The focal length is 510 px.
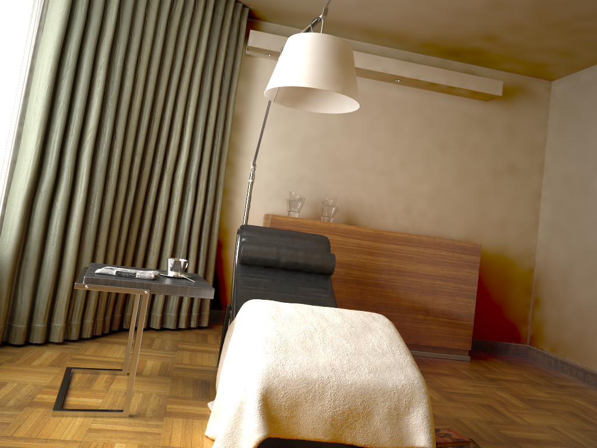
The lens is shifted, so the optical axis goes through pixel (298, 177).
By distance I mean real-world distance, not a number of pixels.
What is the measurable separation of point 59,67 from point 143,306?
1.55 m

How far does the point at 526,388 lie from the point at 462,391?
1.90 feet

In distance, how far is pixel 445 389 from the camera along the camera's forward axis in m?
3.05

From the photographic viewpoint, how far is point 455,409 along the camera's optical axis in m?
2.68

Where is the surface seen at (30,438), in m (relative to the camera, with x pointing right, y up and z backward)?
(-0.90, -0.87, -1.72)

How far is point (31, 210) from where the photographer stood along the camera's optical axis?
2.77 metres

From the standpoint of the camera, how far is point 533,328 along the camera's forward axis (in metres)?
4.46

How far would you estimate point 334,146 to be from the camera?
4310mm

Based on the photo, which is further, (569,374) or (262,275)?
(569,374)

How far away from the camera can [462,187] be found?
4.49 metres

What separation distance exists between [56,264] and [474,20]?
3175 millimetres

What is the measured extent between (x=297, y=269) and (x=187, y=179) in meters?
1.15

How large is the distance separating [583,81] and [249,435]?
410 centimetres

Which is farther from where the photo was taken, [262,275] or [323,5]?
[323,5]

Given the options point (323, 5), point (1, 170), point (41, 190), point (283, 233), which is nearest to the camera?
point (1, 170)

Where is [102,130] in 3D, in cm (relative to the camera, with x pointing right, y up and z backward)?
(-116, 28, -304)

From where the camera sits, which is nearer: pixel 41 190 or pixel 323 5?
pixel 41 190

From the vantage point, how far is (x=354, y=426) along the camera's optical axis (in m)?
1.60

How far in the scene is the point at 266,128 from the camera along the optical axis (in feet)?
13.8

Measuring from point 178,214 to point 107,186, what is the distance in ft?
1.99

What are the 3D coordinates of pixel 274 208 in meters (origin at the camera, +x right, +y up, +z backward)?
(-0.20, -0.25, -4.18)

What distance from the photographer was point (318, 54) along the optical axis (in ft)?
7.32

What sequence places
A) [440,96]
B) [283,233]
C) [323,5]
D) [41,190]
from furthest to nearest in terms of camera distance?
1. [440,96]
2. [323,5]
3. [283,233]
4. [41,190]
